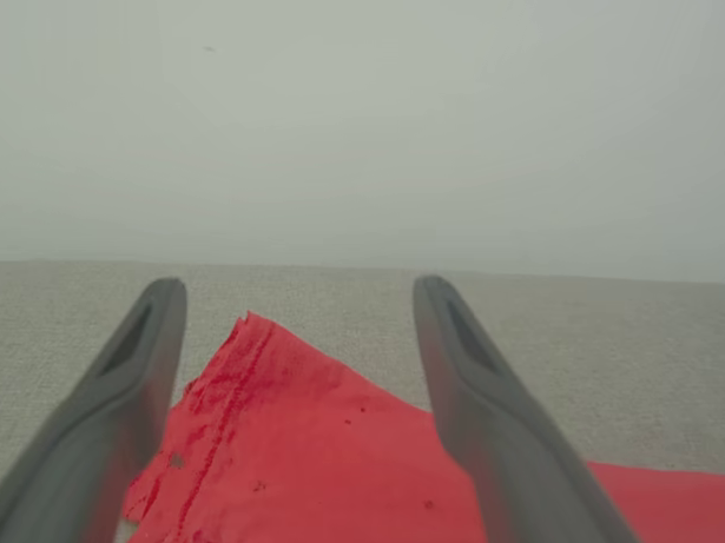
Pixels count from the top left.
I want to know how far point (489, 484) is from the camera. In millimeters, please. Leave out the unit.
75
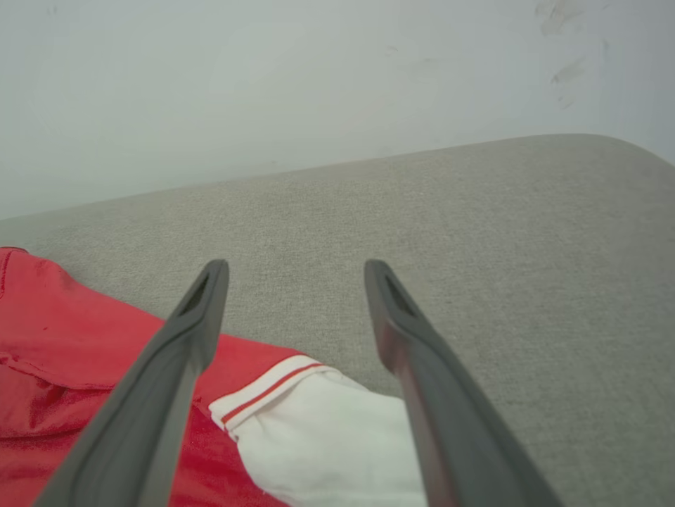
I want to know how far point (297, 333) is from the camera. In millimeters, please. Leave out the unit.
239
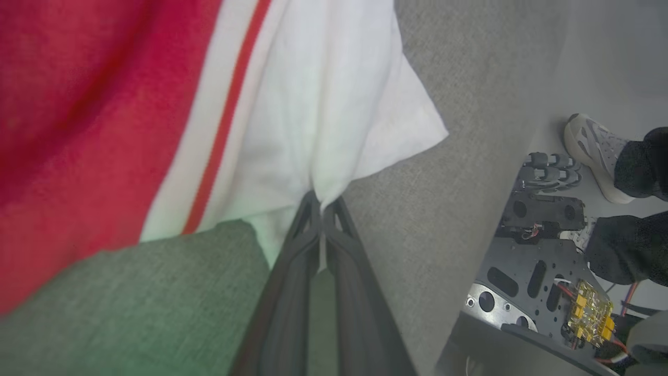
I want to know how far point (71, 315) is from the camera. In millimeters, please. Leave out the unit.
71
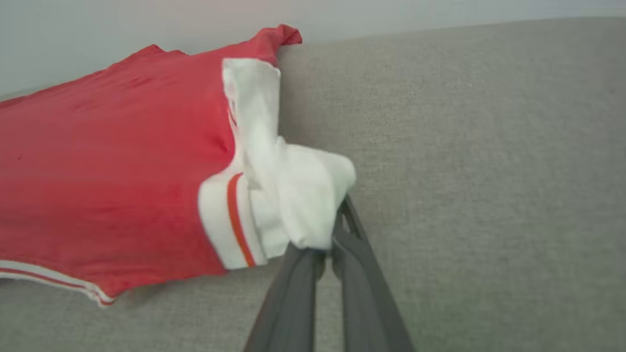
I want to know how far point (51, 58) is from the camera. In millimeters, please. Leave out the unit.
569
